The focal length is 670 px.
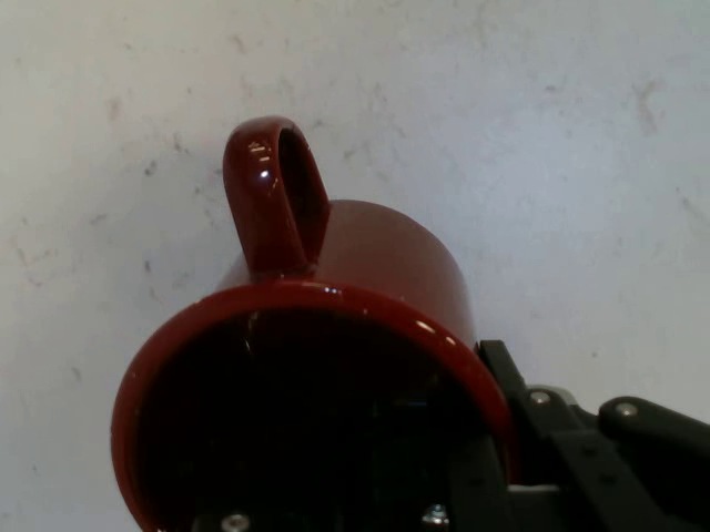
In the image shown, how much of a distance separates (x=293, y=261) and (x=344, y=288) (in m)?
0.016

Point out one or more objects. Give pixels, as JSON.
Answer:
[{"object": "red mug", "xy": [322, 366]}]

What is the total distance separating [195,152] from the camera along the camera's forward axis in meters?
0.283

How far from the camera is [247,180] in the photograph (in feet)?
0.443

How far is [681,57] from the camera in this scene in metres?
0.255

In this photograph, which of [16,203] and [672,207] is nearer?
[672,207]

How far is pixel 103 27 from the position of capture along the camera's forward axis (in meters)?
0.299

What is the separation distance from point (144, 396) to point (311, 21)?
0.194m

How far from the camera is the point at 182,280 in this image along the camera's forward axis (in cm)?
27.6

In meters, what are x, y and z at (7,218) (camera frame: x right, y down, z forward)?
(-0.151, -0.020, 0.294)

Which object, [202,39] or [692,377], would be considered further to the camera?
[202,39]

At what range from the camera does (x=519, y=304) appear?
25.2 centimetres

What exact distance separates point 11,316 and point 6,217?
0.043 m

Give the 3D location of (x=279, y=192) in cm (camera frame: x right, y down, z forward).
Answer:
(-1.6, -1.5, 13.7)

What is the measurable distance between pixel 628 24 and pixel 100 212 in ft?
0.741

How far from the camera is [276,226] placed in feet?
0.449

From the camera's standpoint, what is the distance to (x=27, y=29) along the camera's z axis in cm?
30.6

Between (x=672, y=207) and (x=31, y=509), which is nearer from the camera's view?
(x=672, y=207)
